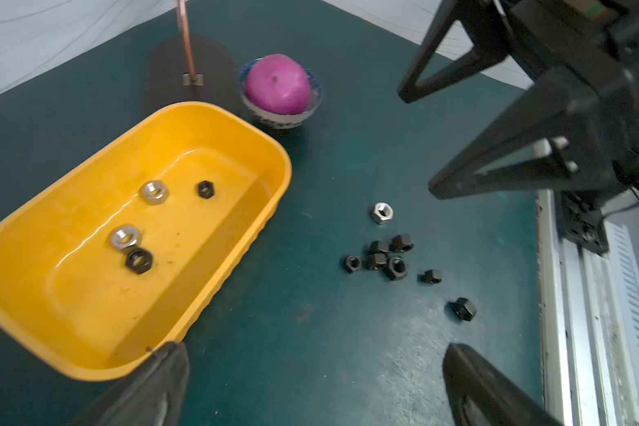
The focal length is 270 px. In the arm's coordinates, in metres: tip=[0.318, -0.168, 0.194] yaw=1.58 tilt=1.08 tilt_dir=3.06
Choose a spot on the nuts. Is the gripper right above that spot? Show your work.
Nuts: at (132, 233)
Where the gripper would land: (279, 387)
Offset right in the picture ≈ -0.160 m
Offset up in the picture ≈ 0.123 m
Picture right, in the arm's axes = (cos(yaw), sin(yaw)) = (cos(1.58), sin(1.58)) = (-0.009, 1.000)
Picture up, in the arm's axes = (-sin(yaw), cos(yaw)) = (-1.000, -0.009)
Move = offset right * picture right + offset up * picture up = -0.160 * (-0.009, 1.000) + 0.123 * (-1.000, -0.009) = (-0.122, -0.161) m
New position = tip + move = (0.318, -0.168) + (-0.122, -0.161) = (0.196, -0.329) m
Length of the move = sqrt((-0.122)^2 + (-0.161)^2) = 0.202 m
Lined up (within 0.02 m)? 0.202 >= 0.02, so no
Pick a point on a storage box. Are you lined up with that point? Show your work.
Storage box: at (97, 297)
Where the gripper would land: (279, 387)
Offset right in the picture ≈ -0.171 m
Offset up in the picture ≈ 0.064 m
Picture right, in the arm's axes = (cos(yaw), sin(yaw)) = (cos(1.58), sin(1.58)) = (-0.009, 1.000)
Picture up, in the arm's axes = (-sin(yaw), cos(yaw)) = (-1.000, -0.009)
Move = offset right * picture right + offset up * picture up = -0.171 * (-0.009, 1.000) + 0.064 * (-1.000, -0.009) = (-0.062, -0.172) m
New position = tip + move = (0.318, -0.168) + (-0.062, -0.172) = (0.256, -0.340) m
Length of the move = sqrt((-0.062)^2 + (-0.172)^2) = 0.183 m
Lined up (within 0.02 m)? 0.183 >= 0.02, so no
